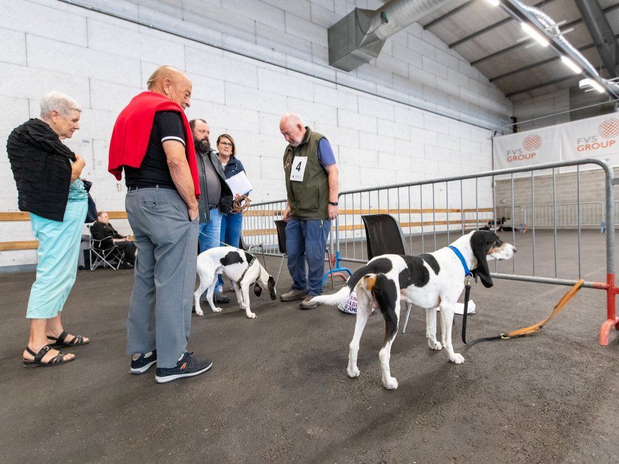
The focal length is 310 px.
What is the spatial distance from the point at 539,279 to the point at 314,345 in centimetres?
180

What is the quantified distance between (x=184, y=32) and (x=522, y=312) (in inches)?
281

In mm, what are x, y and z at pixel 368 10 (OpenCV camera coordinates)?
(1391, -5262, 7424)

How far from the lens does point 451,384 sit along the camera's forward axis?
1.47m

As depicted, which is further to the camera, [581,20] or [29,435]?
[581,20]

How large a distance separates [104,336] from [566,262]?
5674mm

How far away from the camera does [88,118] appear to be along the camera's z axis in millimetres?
5360

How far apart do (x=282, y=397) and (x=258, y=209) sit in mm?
5231

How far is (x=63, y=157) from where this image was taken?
69.5 inches

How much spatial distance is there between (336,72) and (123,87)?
515cm

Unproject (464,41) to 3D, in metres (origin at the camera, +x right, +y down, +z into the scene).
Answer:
(5.35, -6.58, 10.75)

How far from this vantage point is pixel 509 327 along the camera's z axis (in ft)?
7.20

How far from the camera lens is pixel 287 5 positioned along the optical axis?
7.38 metres

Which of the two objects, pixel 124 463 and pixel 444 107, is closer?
pixel 124 463

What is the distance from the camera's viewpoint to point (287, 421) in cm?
125

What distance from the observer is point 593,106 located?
11.4 meters

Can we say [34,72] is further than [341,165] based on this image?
No

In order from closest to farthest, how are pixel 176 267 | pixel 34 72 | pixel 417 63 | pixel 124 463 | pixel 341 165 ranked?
pixel 124 463 → pixel 176 267 → pixel 34 72 → pixel 341 165 → pixel 417 63

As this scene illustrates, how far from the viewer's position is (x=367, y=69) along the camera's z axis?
29.4 ft

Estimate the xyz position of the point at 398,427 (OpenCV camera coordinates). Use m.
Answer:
(0.33, 0.74, 1.18)

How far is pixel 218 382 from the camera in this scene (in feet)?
5.18

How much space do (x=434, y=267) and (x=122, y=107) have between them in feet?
20.5

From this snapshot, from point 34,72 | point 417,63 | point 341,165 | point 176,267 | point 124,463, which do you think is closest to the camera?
point 124,463
